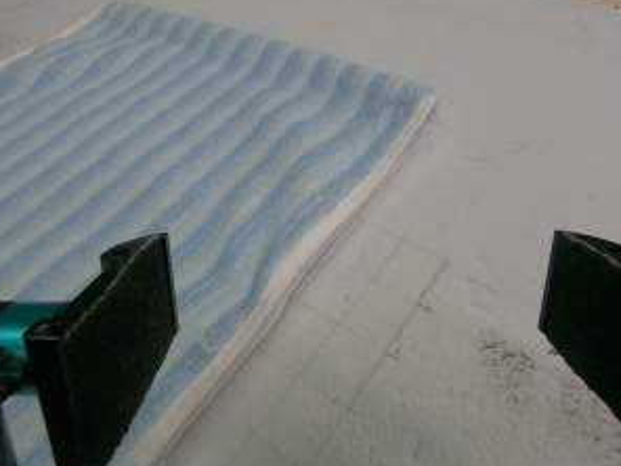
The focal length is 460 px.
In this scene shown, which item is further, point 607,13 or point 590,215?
point 607,13

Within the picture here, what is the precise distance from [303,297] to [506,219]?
0.094m

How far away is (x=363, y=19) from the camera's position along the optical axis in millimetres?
322

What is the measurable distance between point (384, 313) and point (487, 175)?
0.298 ft

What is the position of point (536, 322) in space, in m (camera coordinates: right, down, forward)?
(0.081, 0.032, 0.162)

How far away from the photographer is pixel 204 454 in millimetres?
140

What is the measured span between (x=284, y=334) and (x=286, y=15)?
0.260 metres

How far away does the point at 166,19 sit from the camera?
0.338 metres

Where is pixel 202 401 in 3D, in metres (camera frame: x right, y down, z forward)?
(-0.036, 0.056, 0.151)

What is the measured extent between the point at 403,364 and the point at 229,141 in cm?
14.6

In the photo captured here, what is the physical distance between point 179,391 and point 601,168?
20.6 centimetres

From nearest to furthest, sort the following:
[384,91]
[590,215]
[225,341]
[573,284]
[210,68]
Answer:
[573,284], [225,341], [590,215], [384,91], [210,68]

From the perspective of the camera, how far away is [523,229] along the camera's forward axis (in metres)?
0.190

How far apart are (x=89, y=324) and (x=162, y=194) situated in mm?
155

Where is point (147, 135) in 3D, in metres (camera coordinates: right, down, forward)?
(-0.089, -0.053, 0.248)

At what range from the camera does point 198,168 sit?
0.227 m

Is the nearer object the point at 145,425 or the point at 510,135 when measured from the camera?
the point at 145,425

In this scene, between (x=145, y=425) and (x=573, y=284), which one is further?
(x=145, y=425)

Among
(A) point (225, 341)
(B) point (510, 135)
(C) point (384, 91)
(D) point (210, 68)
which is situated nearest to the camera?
(A) point (225, 341)

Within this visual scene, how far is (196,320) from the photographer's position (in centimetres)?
17.1

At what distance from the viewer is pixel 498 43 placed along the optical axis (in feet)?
0.955

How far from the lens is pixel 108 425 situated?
0.073m

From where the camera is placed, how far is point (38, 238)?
0.203 metres
